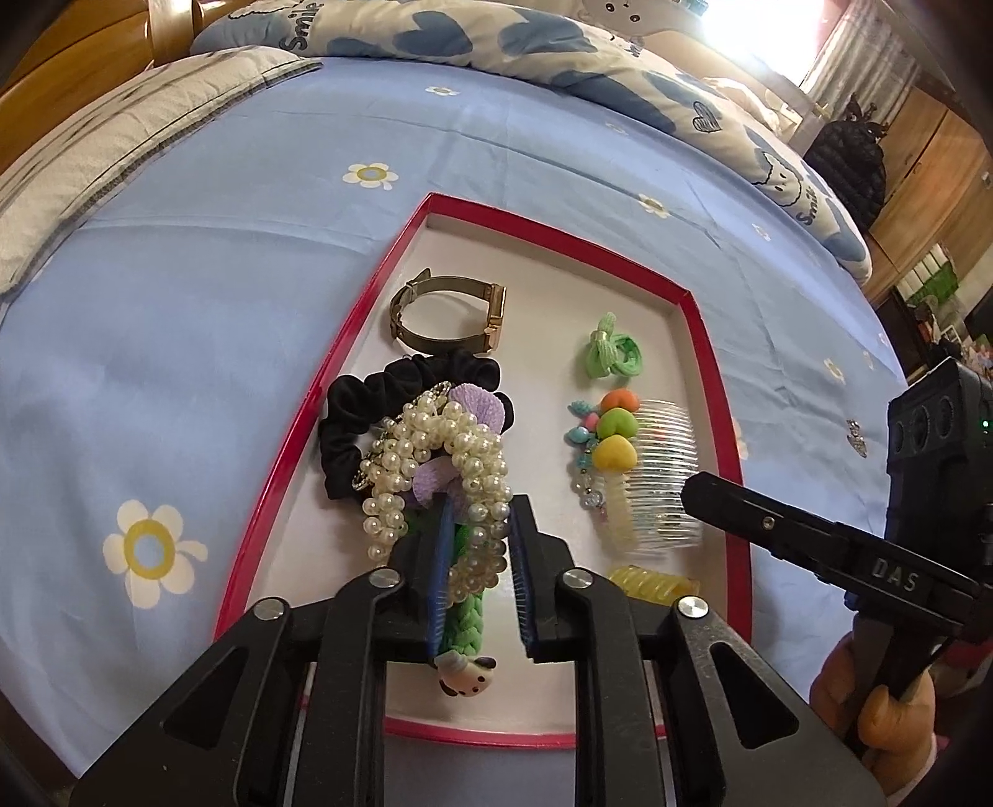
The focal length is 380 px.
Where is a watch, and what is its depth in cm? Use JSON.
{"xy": [481, 342], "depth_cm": 19.0}
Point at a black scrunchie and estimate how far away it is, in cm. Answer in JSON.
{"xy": [357, 405], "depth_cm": 14.4}
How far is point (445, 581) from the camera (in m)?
0.083
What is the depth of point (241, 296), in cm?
18.1
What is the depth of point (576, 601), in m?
0.071
